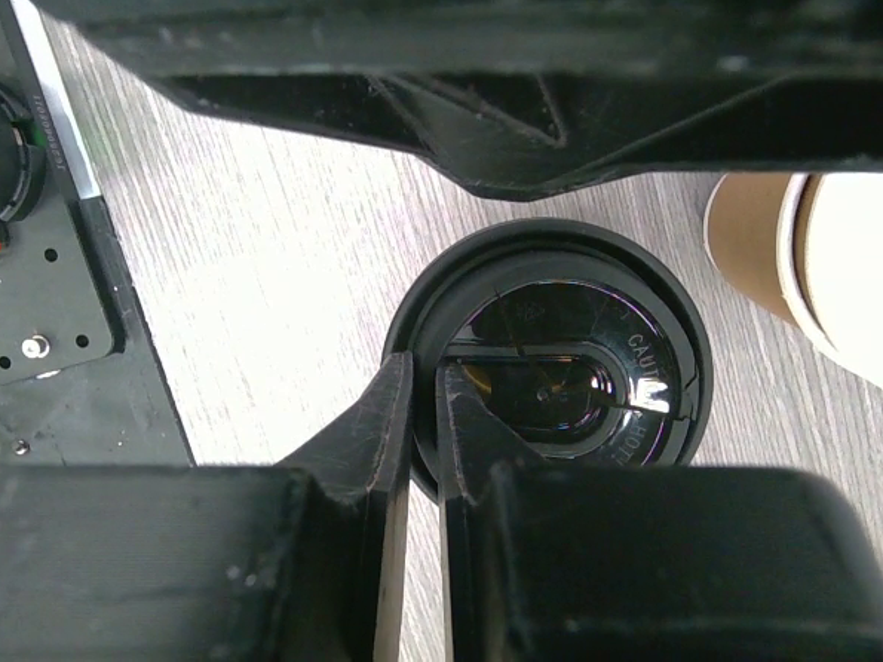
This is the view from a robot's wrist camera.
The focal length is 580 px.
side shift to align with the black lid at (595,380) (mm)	43 to the right
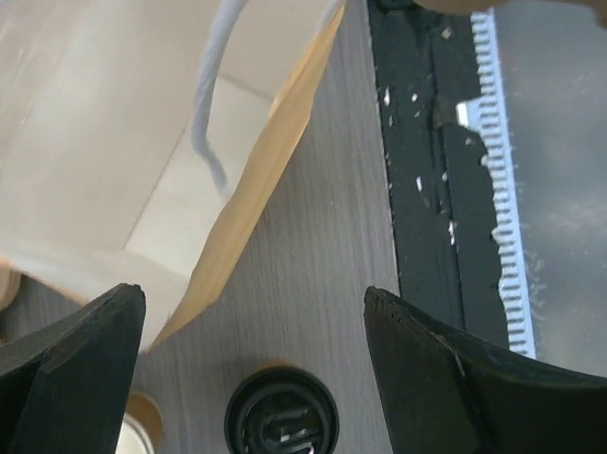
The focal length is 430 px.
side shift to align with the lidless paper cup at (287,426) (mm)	22 to the right
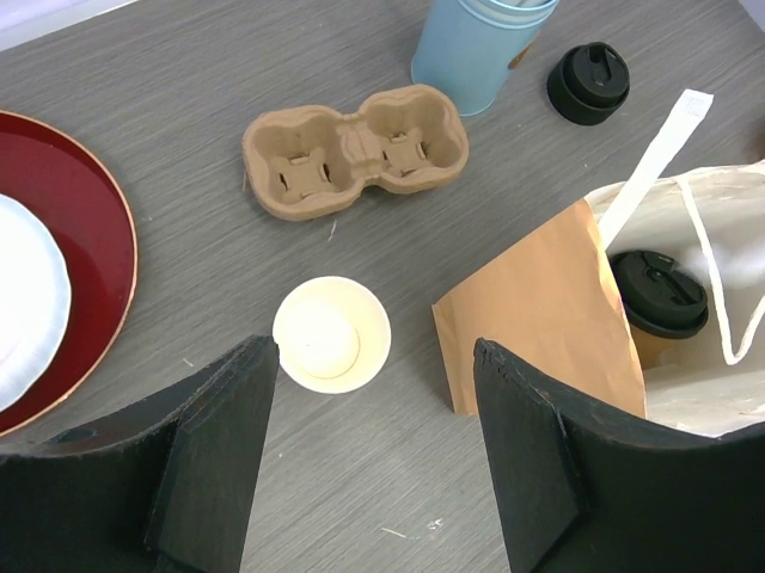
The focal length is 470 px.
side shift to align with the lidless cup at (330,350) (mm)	44 to the left
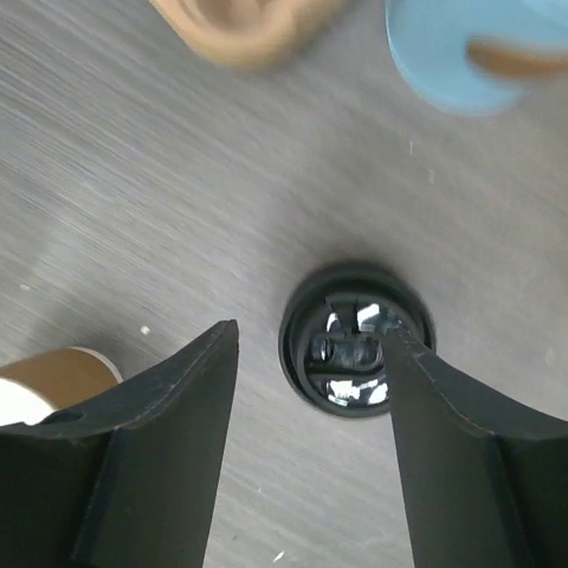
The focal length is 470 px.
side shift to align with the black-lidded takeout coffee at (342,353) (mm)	15 to the right
